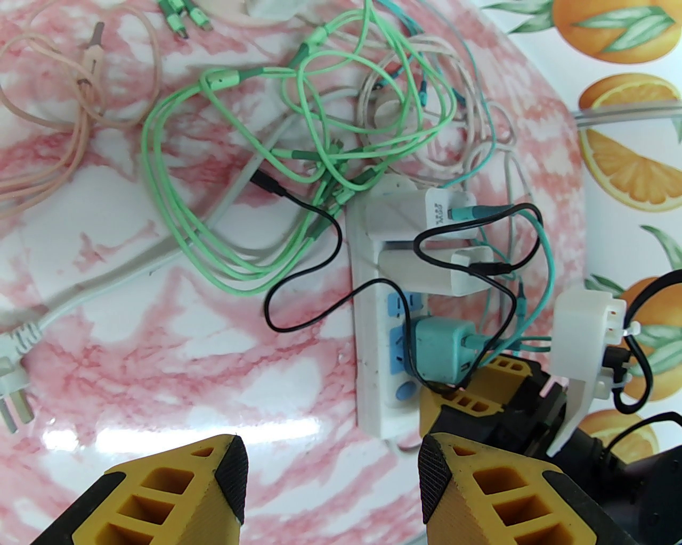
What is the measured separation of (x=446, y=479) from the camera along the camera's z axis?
2.75 inches

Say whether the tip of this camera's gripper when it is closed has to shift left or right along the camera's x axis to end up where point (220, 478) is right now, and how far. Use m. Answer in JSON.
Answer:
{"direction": "left", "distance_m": 0.020}

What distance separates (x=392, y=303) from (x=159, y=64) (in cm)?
21.6

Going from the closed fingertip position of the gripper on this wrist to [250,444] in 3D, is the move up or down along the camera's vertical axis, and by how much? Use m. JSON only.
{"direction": "down", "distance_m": 0.066}

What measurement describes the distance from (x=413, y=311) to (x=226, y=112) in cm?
17.4

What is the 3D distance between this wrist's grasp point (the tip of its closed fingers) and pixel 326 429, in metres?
0.169

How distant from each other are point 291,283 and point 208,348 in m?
0.066

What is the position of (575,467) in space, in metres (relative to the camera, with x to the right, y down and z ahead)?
(0.146, 0.116, 0.150)

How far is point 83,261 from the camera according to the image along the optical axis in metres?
0.154

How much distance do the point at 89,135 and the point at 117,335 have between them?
0.366ft

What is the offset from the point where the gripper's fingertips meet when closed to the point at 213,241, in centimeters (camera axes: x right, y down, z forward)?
(-5.7, -6.3, 9.2)

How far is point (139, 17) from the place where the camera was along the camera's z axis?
153 mm

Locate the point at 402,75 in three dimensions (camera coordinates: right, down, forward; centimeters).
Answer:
(6.4, -17.7, 28.1)

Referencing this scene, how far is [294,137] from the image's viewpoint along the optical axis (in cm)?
22.4

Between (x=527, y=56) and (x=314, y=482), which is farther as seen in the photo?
(x=527, y=56)

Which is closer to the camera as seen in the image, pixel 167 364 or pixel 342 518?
pixel 167 364

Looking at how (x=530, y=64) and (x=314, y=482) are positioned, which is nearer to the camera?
(x=314, y=482)

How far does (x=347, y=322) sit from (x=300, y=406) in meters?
0.068

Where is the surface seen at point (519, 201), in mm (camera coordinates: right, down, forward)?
(238, -92, 403)

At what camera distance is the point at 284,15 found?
176 mm

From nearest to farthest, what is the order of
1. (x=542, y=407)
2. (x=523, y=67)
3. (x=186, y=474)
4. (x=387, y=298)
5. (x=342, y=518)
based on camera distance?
(x=186, y=474) → (x=542, y=407) → (x=387, y=298) → (x=342, y=518) → (x=523, y=67)

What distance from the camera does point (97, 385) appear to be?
15.8 cm

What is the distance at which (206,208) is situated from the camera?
194 millimetres

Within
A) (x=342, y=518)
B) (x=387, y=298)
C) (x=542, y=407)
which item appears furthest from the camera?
(x=342, y=518)

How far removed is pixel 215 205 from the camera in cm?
19.1

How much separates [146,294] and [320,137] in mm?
152

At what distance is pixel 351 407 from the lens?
25.8 cm
